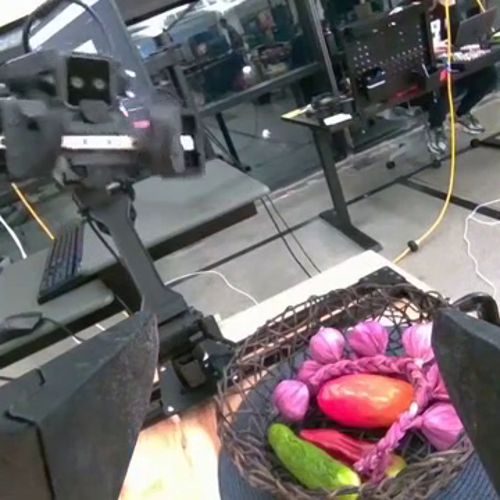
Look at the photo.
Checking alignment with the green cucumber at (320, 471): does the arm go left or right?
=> Right!
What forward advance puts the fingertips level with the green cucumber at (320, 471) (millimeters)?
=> I'd say 238 mm.
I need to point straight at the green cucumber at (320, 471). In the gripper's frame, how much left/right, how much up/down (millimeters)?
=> It's 49 mm right and 301 mm down in the gripper's frame.
